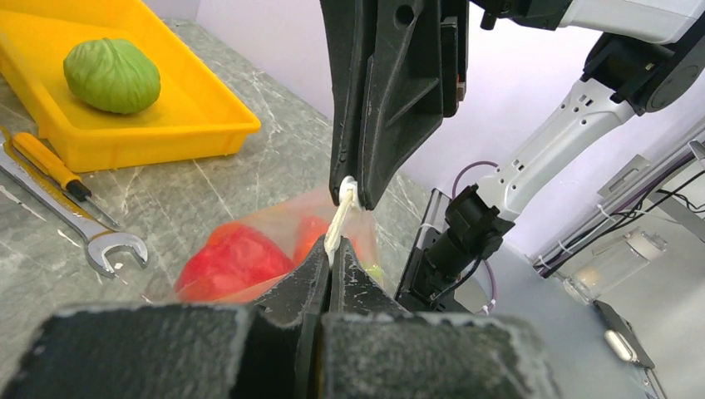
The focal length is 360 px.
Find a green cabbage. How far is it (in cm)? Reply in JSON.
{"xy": [110, 74], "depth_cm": 41.5}
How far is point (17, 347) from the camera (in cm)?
24.7
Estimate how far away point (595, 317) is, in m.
0.773
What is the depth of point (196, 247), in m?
0.384
